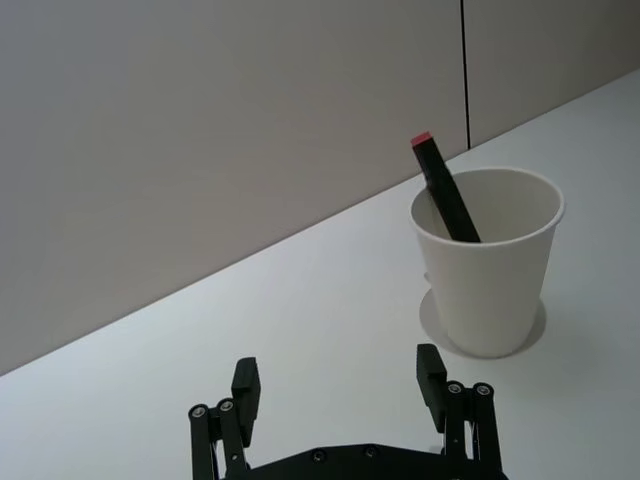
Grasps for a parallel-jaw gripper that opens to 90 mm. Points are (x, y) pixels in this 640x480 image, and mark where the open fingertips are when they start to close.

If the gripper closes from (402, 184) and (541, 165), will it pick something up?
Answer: Yes

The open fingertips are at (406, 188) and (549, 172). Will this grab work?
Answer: Yes

